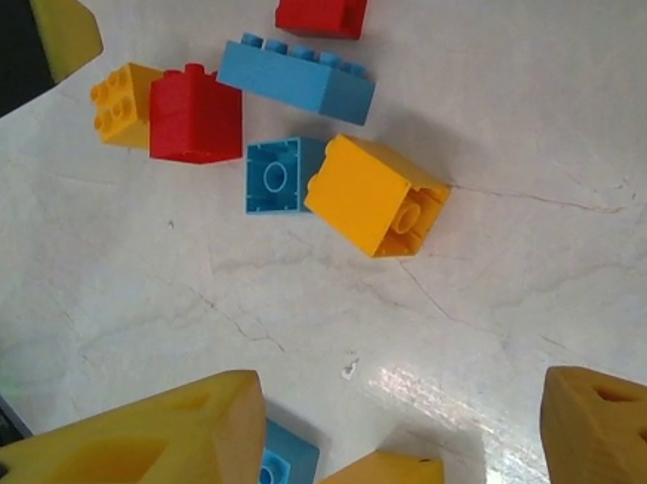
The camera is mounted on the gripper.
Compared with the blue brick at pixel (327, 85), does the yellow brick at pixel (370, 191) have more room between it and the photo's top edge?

yes

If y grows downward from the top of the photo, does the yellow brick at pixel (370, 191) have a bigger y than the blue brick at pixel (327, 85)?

yes

